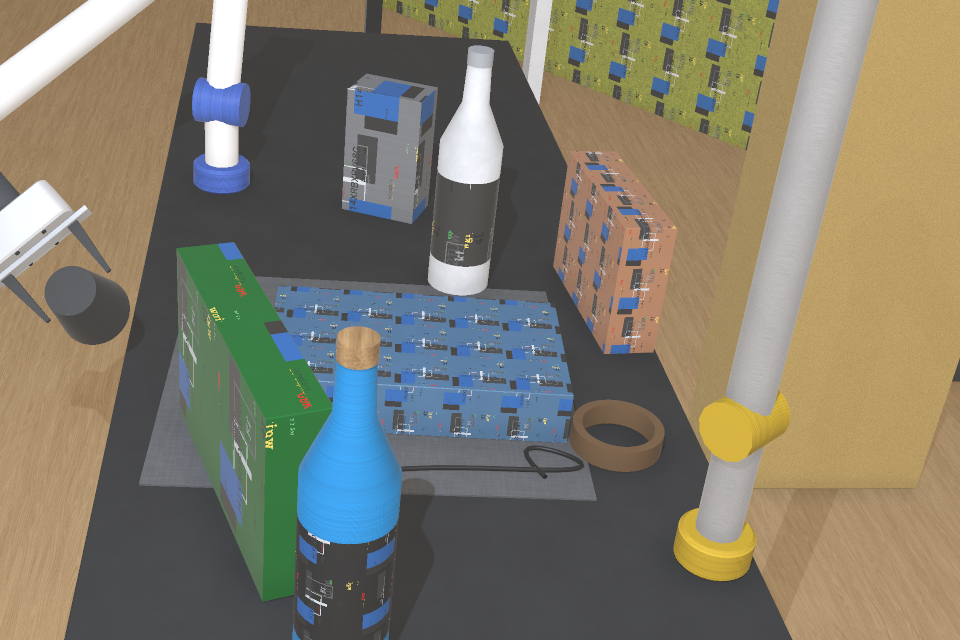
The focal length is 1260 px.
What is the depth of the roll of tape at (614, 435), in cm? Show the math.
Actual size ≈ 9.3 cm
Edge pixels: (571, 428), (662, 443)
Size in the image = √((662 − 571)² + (443 − 428)²) = 92 px
Distance from the camera = focal length × actual size ÷ size in the image = 1260 × 9.3 ÷ 92 = 127.4 cm
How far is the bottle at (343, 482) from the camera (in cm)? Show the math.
Actual size ≈ 7.4 cm
Edge pixels: (298, 481), (400, 485)
Size in the image = √((400 − 298)² + (485 − 481)²) = 102 px
Distance from the camera = focal length × actual size ÷ size in the image = 1260 × 7.4 ÷ 102 = 91.4 cm
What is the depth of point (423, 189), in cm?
174.3
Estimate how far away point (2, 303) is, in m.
3.076
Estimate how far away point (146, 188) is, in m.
3.724
